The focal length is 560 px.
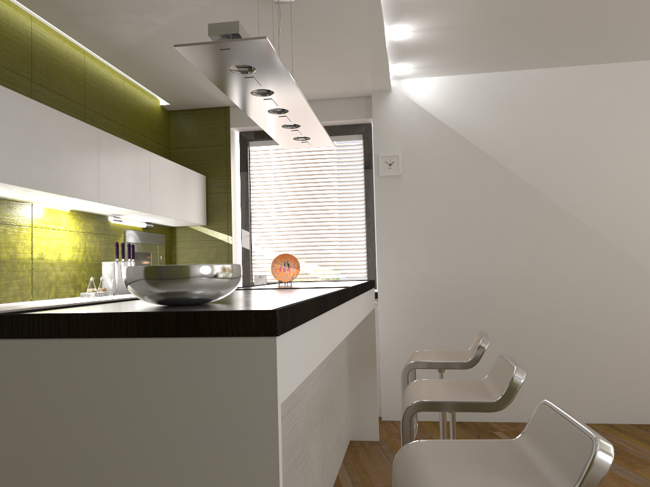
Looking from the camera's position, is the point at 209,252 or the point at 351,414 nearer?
the point at 351,414

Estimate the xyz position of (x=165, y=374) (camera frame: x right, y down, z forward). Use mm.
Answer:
(-332, 273, 1172)

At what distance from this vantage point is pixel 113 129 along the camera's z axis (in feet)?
13.3

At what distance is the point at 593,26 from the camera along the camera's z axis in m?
3.66

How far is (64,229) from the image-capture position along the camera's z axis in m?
3.44

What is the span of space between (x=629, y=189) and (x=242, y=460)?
4.10 m

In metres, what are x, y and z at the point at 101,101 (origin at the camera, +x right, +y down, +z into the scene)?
(-1.55, -0.98, 3.91)

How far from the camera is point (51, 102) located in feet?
11.0

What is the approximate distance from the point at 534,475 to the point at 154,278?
3.25 feet

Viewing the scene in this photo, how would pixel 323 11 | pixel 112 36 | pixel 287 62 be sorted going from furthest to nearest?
pixel 287 62 → pixel 112 36 → pixel 323 11

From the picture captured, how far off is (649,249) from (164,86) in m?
3.90

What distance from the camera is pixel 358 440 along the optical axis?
3.99m

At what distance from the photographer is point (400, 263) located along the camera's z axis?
4.53 m

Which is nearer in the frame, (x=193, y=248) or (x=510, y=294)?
(x=510, y=294)

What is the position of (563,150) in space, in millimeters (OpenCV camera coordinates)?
(1852, -723, 4374)

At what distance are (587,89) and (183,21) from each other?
3.07 m

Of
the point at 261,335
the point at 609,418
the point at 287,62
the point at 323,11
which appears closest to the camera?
the point at 261,335

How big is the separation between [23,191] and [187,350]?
1988 mm

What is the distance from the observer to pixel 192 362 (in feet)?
3.82

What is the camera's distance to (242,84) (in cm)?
231

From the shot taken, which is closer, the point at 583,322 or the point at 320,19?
the point at 320,19

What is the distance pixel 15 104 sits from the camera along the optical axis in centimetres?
256

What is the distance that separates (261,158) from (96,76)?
5.27ft
